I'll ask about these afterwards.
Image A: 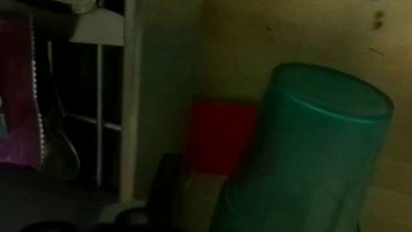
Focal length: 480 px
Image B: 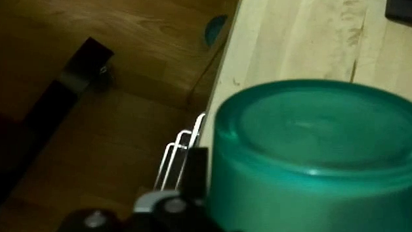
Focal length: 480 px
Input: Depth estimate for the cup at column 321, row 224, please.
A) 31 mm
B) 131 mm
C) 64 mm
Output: B) 131 mm
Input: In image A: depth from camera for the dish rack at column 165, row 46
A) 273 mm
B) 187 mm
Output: B) 187 mm
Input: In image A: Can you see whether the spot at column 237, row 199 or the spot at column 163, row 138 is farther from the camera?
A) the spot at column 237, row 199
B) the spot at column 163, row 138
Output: A) the spot at column 237, row 199
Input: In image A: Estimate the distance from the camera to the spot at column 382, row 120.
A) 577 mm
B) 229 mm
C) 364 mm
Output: B) 229 mm
